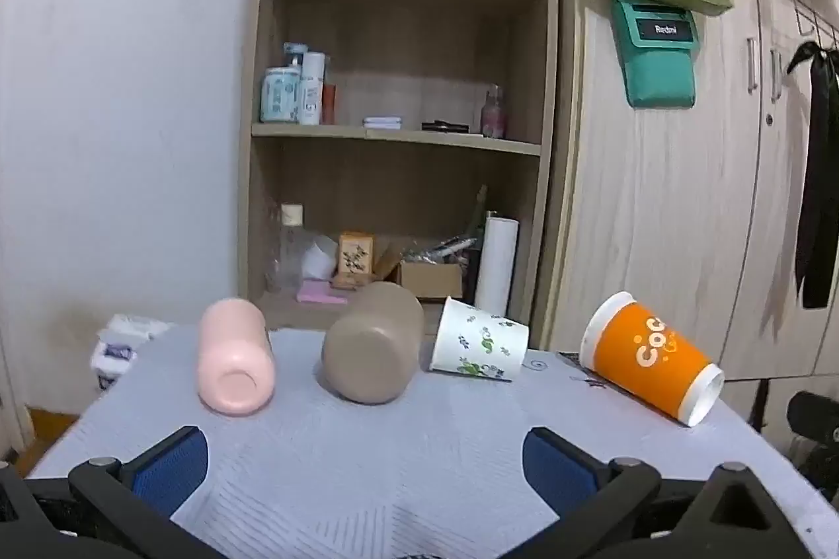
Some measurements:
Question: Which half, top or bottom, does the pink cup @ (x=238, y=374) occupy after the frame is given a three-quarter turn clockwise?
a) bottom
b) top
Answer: a) bottom

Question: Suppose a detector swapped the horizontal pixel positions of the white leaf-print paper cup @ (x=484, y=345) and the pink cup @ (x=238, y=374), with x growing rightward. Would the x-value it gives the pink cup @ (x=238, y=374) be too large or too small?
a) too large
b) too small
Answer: a) too large

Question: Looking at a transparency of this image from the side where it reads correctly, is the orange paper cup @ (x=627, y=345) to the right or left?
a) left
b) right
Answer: b) right

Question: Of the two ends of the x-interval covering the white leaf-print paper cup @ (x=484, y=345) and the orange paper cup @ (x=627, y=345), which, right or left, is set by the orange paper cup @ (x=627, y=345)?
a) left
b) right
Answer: b) right

